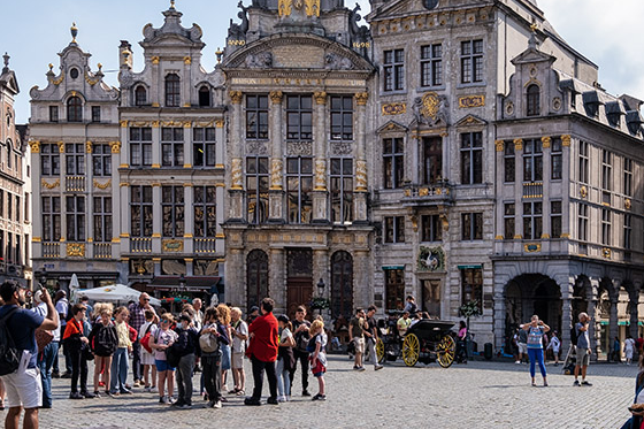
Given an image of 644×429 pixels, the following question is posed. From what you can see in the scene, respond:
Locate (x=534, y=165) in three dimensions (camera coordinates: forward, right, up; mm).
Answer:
(49933, 9004, 2102)

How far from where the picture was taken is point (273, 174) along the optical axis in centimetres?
5326

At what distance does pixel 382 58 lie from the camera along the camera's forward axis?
5329 centimetres

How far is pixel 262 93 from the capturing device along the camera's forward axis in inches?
2110

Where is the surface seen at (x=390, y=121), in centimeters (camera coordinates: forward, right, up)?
(5281, 308, 420)

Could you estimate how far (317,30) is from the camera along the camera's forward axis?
53.9m

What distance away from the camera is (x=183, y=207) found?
5484 centimetres

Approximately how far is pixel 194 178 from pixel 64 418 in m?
37.2

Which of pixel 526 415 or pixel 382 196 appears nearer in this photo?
pixel 526 415

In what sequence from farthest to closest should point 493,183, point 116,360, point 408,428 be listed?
point 493,183
point 116,360
point 408,428

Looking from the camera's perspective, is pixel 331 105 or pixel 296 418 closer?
pixel 296 418

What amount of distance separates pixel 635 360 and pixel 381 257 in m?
11.9

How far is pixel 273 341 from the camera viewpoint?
20.6 metres

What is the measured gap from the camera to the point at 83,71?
5581 centimetres

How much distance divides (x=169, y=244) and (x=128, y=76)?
807cm

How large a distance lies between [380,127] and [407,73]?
2723 millimetres

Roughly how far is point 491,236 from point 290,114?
10.8 metres

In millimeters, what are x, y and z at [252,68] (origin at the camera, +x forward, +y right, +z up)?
(53173, -3165, 6645)

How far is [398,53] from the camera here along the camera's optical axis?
174ft

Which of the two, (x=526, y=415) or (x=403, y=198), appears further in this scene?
(x=403, y=198)

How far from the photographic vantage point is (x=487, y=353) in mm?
45222

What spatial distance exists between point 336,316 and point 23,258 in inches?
1150

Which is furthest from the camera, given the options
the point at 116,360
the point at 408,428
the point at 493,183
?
the point at 493,183
